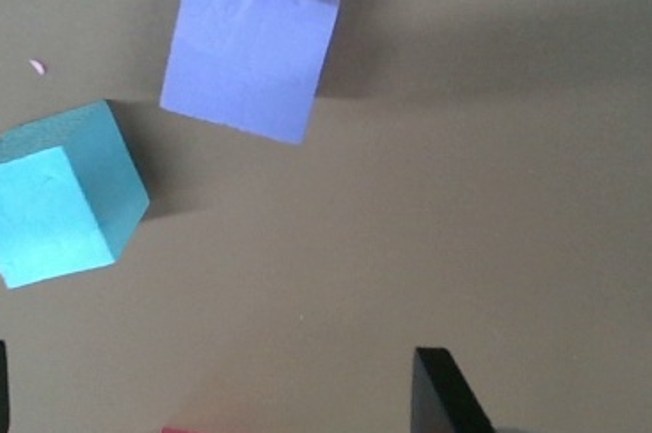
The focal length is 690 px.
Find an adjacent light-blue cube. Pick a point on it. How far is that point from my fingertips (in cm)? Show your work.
Where the fingertips would meet: at (211, 381), depth ≈ 16.4 cm
Adjacent light-blue cube: at (50, 196), depth ≈ 30.5 cm
Ahead = object depth - fingertip depth = 30.5 - 16.4 = 14.1 cm
Right of the fingertips ≈ -8.0 cm
Down from the fingertips ≈ -2.9 cm
Straight-line distance = sqrt(ahead^2 + right^2 + down^2) = sqrt(14.1^2 + (-8.0)^2 + (-2.9)^2) = 16.5 cm
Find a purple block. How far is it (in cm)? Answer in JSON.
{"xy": [249, 43], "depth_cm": 26.6}
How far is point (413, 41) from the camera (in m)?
0.318
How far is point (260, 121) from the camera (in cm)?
27.7
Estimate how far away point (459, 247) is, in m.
0.357
